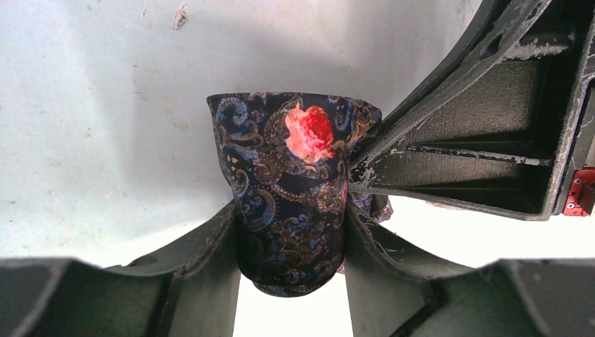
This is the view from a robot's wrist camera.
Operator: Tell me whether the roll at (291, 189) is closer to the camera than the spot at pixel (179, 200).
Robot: yes
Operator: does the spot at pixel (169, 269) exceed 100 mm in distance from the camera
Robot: no
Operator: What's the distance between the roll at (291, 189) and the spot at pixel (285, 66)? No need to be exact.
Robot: Best guess: 7 cm.
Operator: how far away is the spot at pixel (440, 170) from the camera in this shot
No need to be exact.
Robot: I'd say 12 cm.
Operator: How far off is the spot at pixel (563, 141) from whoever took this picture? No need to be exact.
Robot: Looks like 10 cm.
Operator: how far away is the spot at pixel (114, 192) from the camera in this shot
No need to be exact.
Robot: About 13 cm from the camera.
